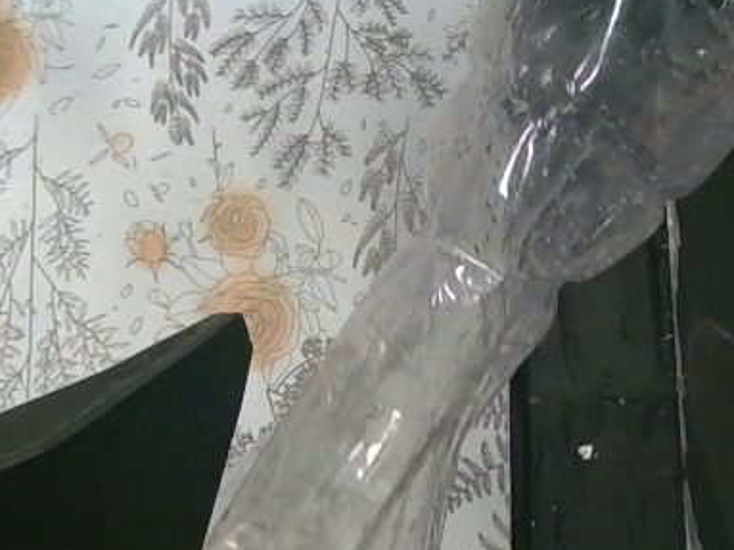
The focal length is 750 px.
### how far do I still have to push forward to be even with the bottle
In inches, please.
0.5

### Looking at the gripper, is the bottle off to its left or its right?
right

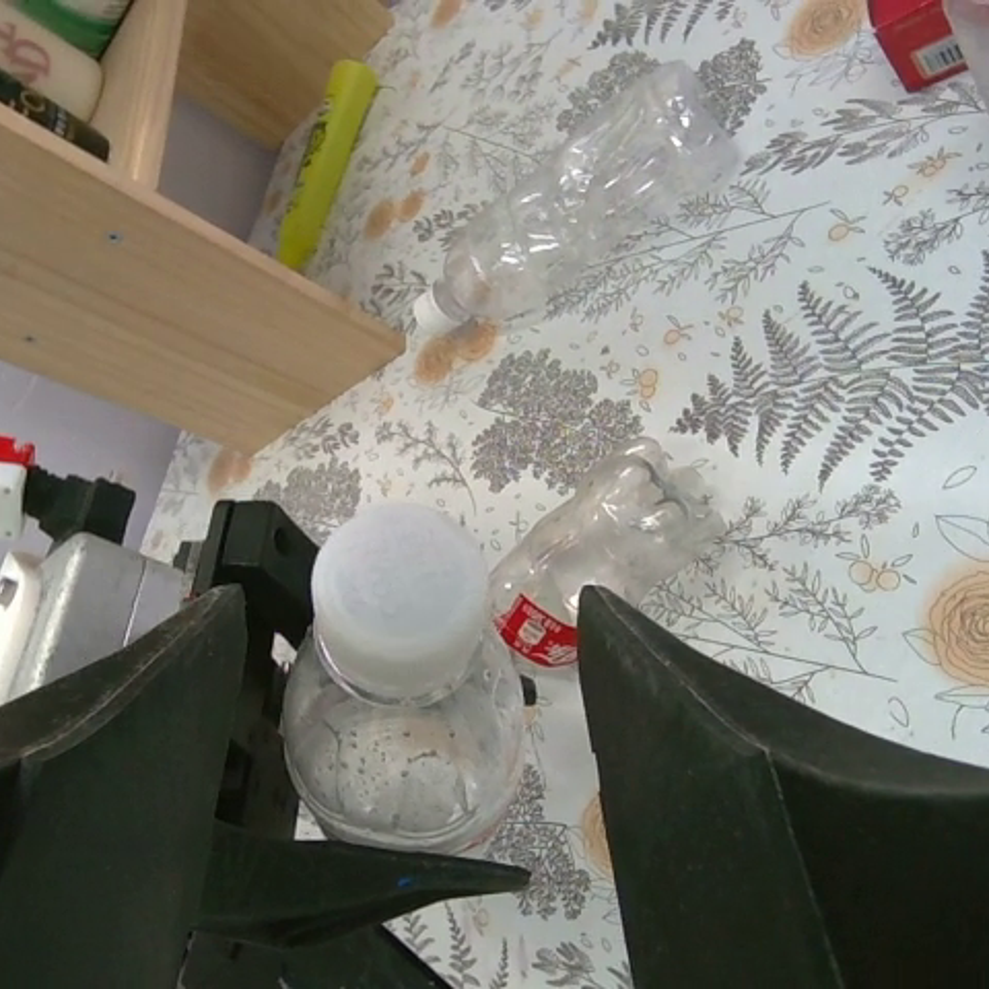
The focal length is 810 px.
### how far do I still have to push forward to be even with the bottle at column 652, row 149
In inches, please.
13.3

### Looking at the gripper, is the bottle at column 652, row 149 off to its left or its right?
right

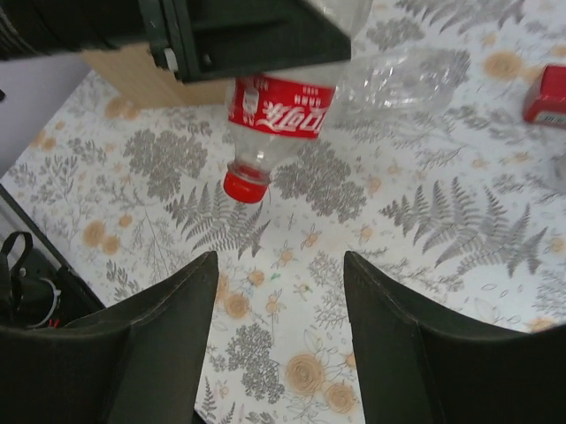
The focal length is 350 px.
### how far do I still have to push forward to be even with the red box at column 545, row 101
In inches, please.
8.5

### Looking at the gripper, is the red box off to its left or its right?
right

